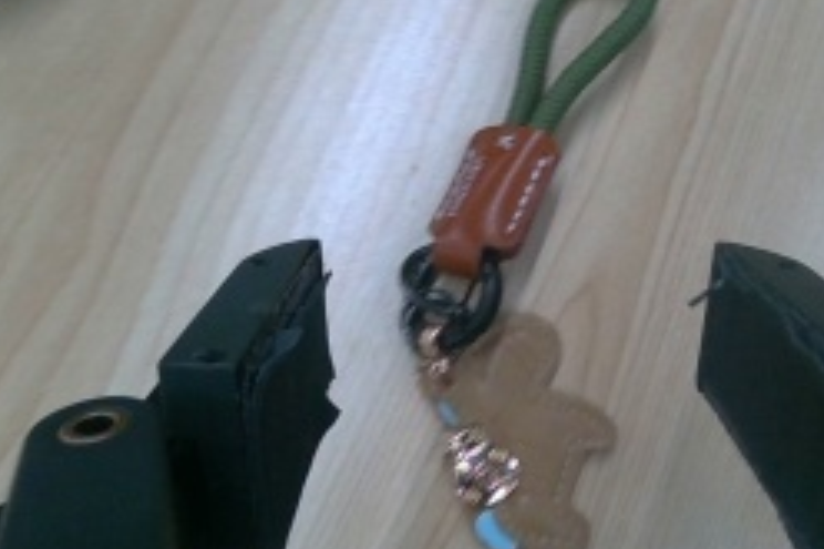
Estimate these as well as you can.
What's smaller in real life, the small shiny charm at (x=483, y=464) or the brown stitched leather tag at (x=483, y=214)? Answer: The small shiny charm.
Camera directions only: what left/right, up/down and forward/back move takes the brown stitched leather tag at (x=483, y=214) to the tan figure-shaped tag at (x=543, y=424)? Roughly is fine. Answer: Right by 0.01 m, down by 0.05 m and forward by 0.00 m.
quick one: in the image, would the brown stitched leather tag at (x=483, y=214) go down or up to get to the small shiny charm? Answer: Down.
